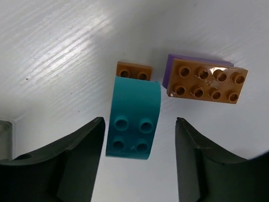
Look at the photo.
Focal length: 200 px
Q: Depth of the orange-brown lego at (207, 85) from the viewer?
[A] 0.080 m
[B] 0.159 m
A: B
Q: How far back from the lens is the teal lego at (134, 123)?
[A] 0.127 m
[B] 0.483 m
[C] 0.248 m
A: A
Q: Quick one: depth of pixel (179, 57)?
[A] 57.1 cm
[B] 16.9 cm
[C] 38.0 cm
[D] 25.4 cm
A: B
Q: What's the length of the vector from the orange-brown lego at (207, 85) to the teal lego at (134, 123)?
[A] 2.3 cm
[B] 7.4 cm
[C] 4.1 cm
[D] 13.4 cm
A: B
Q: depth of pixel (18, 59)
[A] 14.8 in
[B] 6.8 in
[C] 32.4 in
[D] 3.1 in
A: B
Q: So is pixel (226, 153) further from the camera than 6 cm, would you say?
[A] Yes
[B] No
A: A
